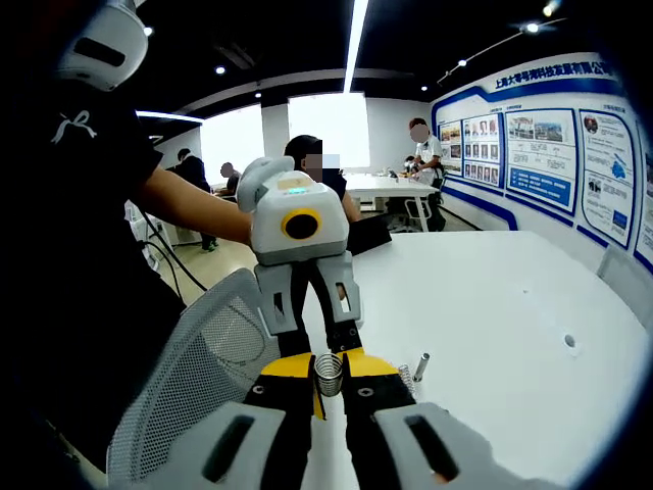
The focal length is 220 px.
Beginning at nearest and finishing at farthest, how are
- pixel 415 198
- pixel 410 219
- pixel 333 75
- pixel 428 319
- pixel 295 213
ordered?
1. pixel 295 213
2. pixel 428 319
3. pixel 415 198
4. pixel 410 219
5. pixel 333 75

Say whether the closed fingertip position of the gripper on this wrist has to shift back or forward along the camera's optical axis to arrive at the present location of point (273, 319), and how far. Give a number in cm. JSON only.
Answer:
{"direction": "forward", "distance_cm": 2.6}

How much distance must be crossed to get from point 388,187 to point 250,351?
6.919 ft

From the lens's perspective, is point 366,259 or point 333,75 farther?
point 333,75

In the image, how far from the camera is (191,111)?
3343 millimetres

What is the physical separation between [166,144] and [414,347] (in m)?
6.600

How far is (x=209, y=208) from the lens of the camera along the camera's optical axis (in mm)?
269

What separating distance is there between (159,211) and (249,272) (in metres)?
0.189

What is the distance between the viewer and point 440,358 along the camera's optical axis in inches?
11.69

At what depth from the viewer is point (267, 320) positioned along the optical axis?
15.1 centimetres

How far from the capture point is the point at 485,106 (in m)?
1.922

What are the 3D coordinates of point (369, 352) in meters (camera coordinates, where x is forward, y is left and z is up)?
(0.334, -0.067, -0.169)

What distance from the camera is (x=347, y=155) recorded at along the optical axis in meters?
4.204

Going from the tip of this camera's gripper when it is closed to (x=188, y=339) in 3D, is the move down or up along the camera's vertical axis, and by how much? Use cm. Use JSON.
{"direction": "down", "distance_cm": 4.9}

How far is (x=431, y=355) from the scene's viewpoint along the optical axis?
0.307 meters

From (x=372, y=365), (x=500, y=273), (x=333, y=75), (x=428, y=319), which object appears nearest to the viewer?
(x=372, y=365)

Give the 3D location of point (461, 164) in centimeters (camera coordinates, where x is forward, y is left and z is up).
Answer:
(303.4, -230.0, 154.2)

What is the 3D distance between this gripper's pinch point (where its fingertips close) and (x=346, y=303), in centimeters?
4.5

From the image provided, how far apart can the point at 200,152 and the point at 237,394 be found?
5625 millimetres

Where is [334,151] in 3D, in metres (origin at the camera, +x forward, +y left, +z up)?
(4.186, -0.083, 2.133)

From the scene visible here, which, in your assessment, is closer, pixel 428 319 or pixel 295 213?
pixel 295 213

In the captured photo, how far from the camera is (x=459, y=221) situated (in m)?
3.390

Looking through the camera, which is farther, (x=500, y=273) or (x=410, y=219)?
(x=410, y=219)

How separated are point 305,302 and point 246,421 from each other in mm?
441

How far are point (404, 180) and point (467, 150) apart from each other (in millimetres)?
1405

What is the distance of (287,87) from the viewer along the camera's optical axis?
11.771 feet

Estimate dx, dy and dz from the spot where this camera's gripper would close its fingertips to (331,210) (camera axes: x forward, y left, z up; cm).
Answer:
(2.0, 0.3, 9.1)
